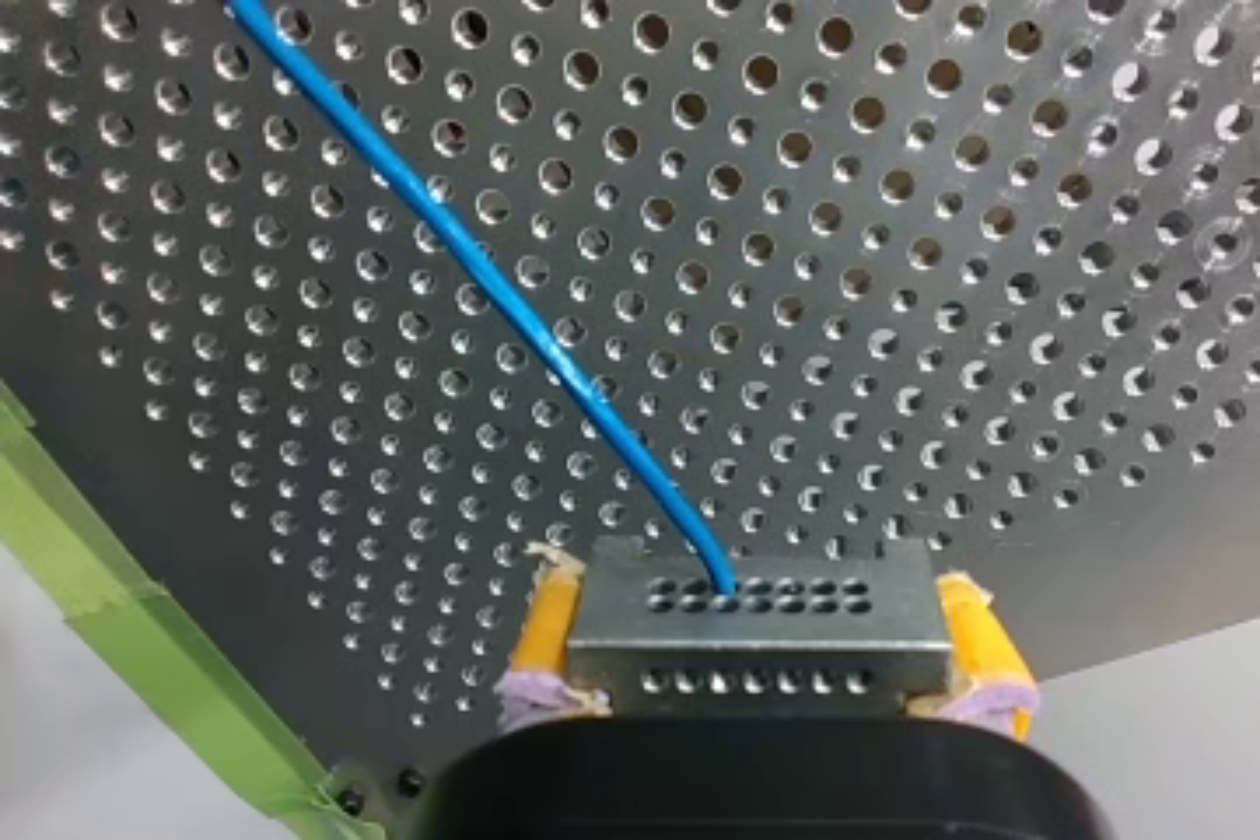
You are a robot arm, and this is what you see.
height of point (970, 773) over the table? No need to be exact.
Its height is 21 cm.
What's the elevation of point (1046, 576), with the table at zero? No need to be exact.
Its height is 0 cm.
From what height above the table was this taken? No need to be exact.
It's 27 cm up.
